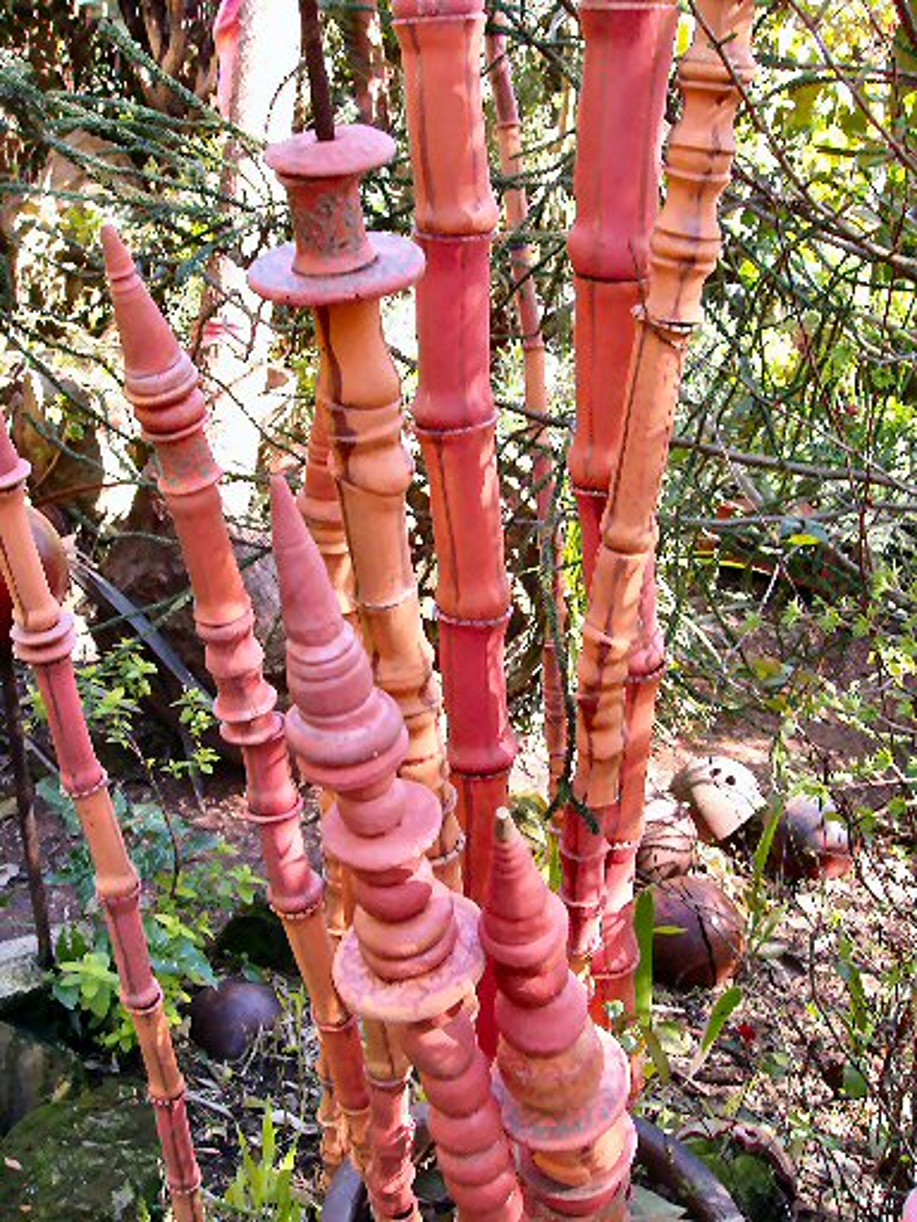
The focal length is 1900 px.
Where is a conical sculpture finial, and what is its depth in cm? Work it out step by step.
Pixel: (144, 332)
Endpoints: (103, 225), (168, 399)
Size in the image = √((168 − 103)² + (399 − 225)²) = 186 px
Actual size ≈ 21.8 cm
Depth = focal length × actual size / size in the image = 1900 × 21.8 / 186 = 222.7 cm
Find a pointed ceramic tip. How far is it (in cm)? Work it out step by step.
Pixel: (299, 571)
Endpoints: (275, 476), (318, 640)
Size in the image = √((318 − 275)² + (640 − 476)²) = 170 px
Actual size ≈ 16.5 cm
Depth = focal length × actual size / size in the image = 1900 × 16.5 / 170 = 184.4 cm
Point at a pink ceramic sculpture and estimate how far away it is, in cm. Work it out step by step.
Pixel: (232, 662)
Endpoints: (111, 232), (361, 1163)
Size in the image = √((361 − 111)² + (1163 − 232)²) = 964 px
Actual size ≈ 127.4 cm
Depth = focal length × actual size / size in the image = 1900 × 127.4 / 964 = 251.1 cm
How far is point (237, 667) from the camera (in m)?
2.587
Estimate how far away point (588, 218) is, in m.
2.364
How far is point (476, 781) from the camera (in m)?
2.598
